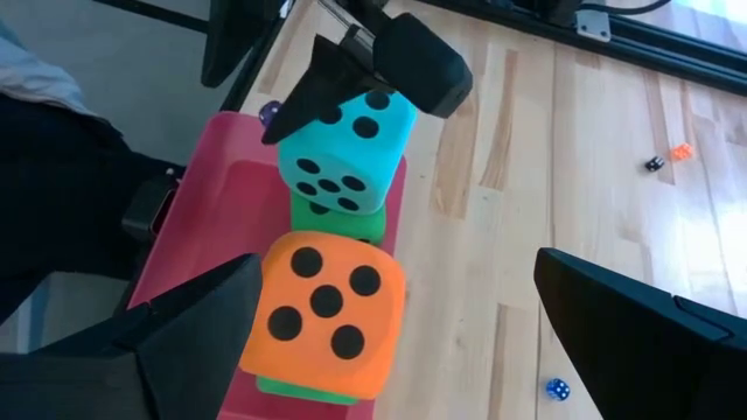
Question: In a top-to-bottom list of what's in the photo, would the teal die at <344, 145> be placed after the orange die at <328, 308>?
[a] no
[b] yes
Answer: [a] no

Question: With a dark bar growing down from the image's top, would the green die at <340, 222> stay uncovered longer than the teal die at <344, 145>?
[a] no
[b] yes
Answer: [b] yes

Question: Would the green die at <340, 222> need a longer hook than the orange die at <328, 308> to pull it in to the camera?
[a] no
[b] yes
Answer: [b] yes

